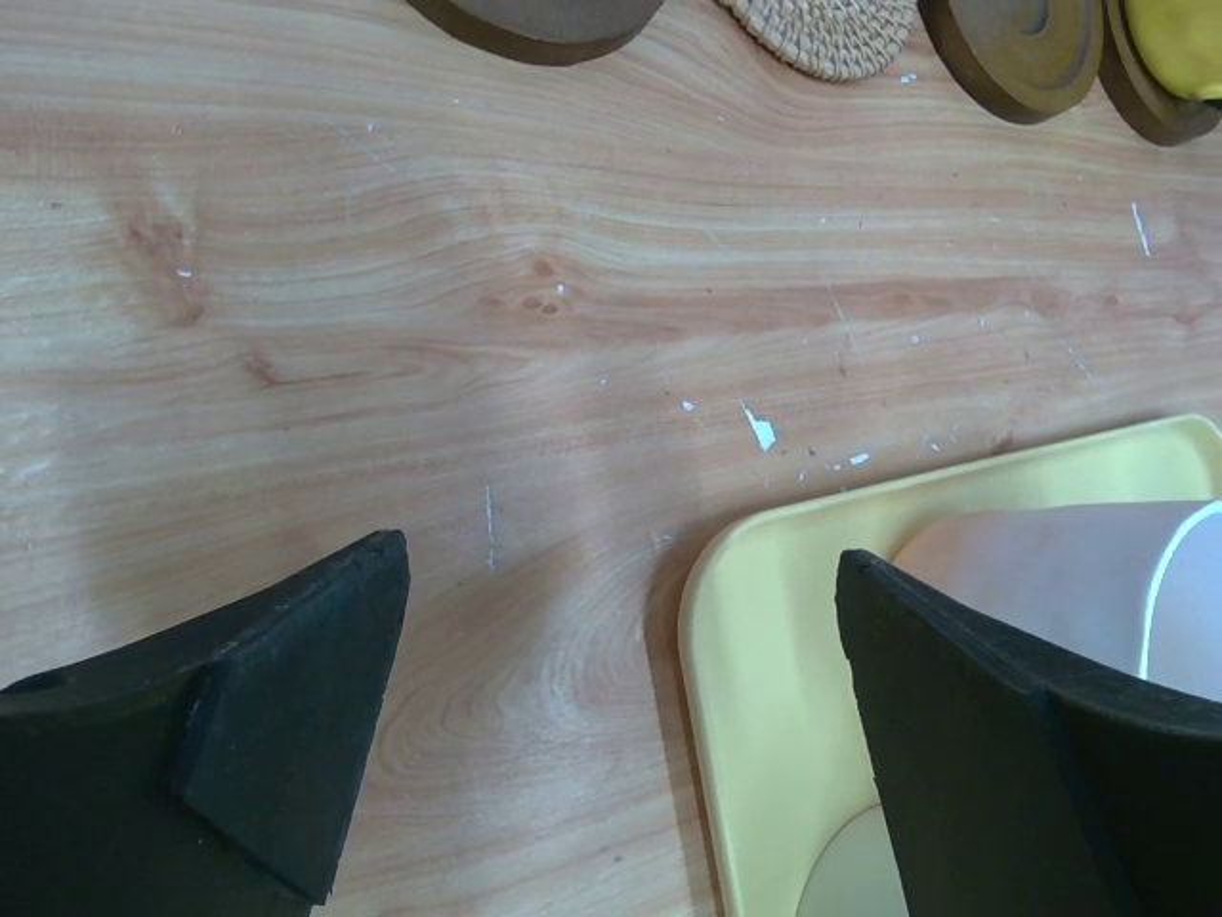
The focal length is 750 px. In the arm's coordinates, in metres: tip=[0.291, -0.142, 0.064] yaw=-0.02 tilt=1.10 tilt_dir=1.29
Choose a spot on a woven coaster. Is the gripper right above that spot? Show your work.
Woven coaster: pixel (837, 39)
Spot straight below the gripper: (527, 563)
Offset right in the picture ≈ 0.100 m
Offset up in the picture ≈ 0.185 m
Picture right, in the arm's axes = (cos(yaw), sin(yaw)) = (cos(-0.02), sin(-0.02)) = (1.000, -0.020)
Picture up, in the arm's axes = (-sin(yaw), cos(yaw)) = (0.020, 1.000)
Move = offset right × picture right + offset up × picture up = 0.100 × (1.000, -0.020) + 0.185 × (0.020, 1.000) = (0.104, 0.183) m
Target = tip + move = (0.291, -0.142) + (0.104, 0.183) = (0.395, 0.041) m
Length of the move = √(0.104² + 0.183²) = 0.210 m
Lined up (within 0.02 m)? 0.210 ≥ 0.02, so no
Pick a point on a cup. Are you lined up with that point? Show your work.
Cup: pixel (1114, 581)
Spot straight below the gripper: (527, 563)
Offset right in the picture ≈ 0.121 m
Offset up in the picture ≈ -0.002 m
Picture right, in the arm's axes = (cos(yaw), sin(yaw)) = (cos(-0.02), sin(-0.02)) = (1.000, -0.020)
Picture up, in the arm's axes = (-sin(yaw), cos(yaw)) = (0.020, 1.000)
Move = offset right × picture right + offset up × picture up = 0.121 × (1.000, -0.020) + (-0.002) × (0.020, 1.000) = (0.121, -0.004) m
Target = tip + move = (0.291, -0.142) + (0.121, -0.004) = (0.412, -0.146) m
Length of the move = √(0.121² + (-0.004)²) = 0.121 m
Lined up (within 0.02 m)? 0.121 ≥ 0.02, so no
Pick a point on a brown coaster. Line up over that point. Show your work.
Brown coaster: pixel (1024, 56)
Spot straight below the gripper: (527, 563)
Offset right in the picture ≈ 0.199 m
Offset up in the picture ≈ 0.212 m
Picture right, in the arm's axes = (cos(yaw), sin(yaw)) = (cos(-0.02), sin(-0.02)) = (1.000, -0.020)
Picture up, in the arm's axes = (-sin(yaw), cos(yaw)) = (0.020, 1.000)
Move = offset right × picture right + offset up × picture up = 0.199 × (1.000, -0.020) + 0.212 × (0.020, 1.000) = (0.203, 0.208) m
Target = tip + move = (0.291, -0.142) + (0.203, 0.208) = (0.494, 0.066) m
Length of the move = √(0.203² + 0.208²) = 0.291 m
Lined up before moving (within 0.02 m)? 0.291 ≥ 0.02, so no
